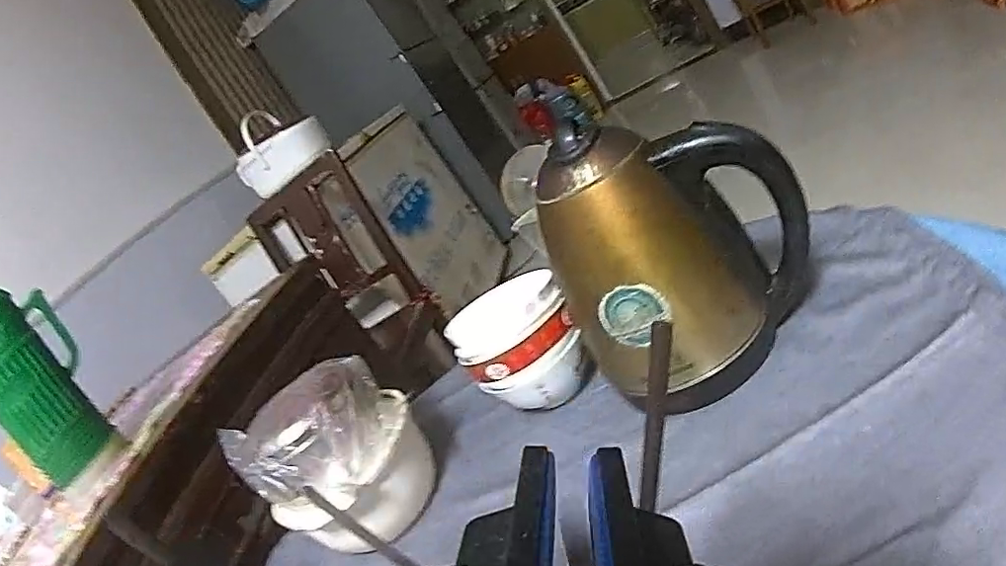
Taking the grey cloth @ (921,456) as reference, does the gold kettle lie to the right or left of it in the picture?
Left.
Does the gold kettle span less than 14 cm in width?
No.
Which vertical direction in the frame gets the gold kettle over to the grey cloth @ (921,456)?
Down.
